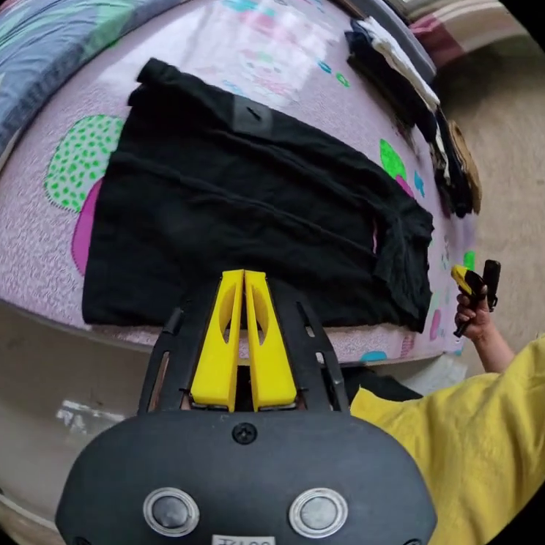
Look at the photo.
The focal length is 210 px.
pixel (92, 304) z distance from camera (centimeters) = 14.5
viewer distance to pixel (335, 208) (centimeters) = 31.4
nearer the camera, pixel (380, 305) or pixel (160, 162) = pixel (160, 162)
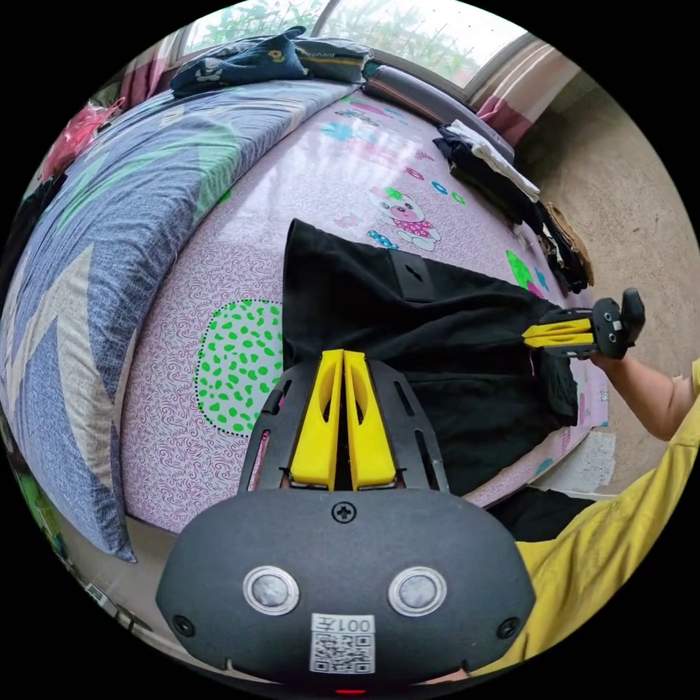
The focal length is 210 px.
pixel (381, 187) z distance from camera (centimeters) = 28.2
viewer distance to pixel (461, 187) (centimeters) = 40.4
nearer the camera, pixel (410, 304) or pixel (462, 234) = pixel (410, 304)
